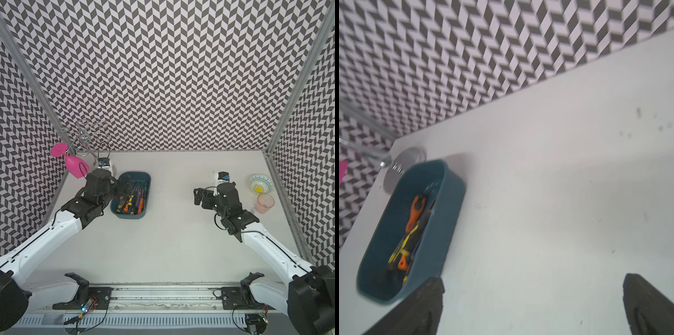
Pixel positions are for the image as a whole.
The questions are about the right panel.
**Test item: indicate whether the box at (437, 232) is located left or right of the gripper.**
Left

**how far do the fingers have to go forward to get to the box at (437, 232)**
187 mm

